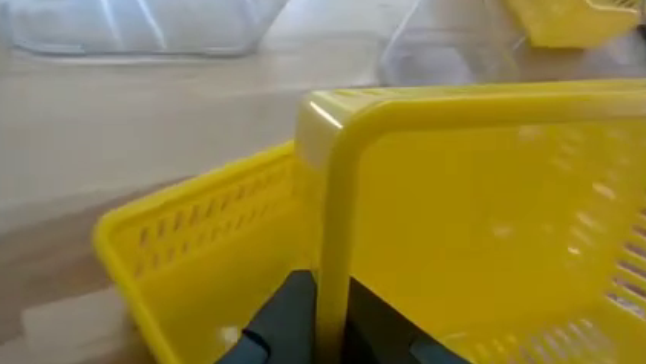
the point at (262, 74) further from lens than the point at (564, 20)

no

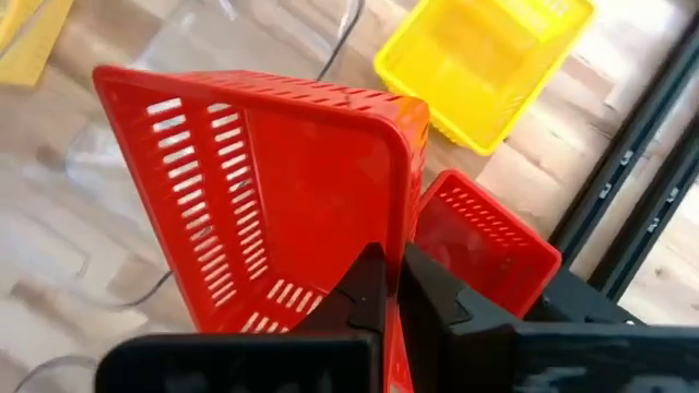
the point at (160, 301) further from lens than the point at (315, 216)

yes

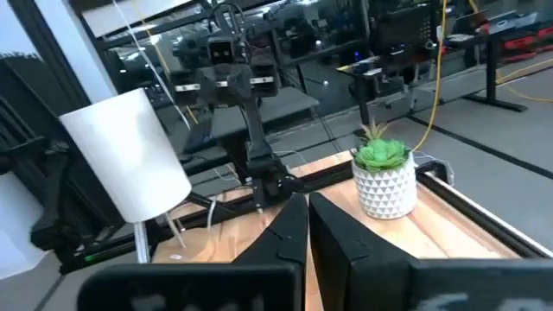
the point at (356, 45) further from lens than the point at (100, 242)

yes

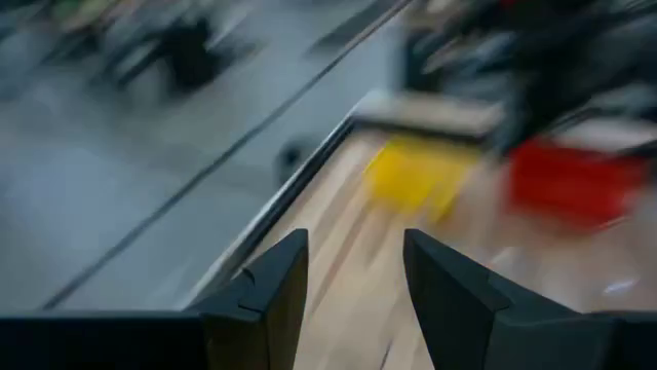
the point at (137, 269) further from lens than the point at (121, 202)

no

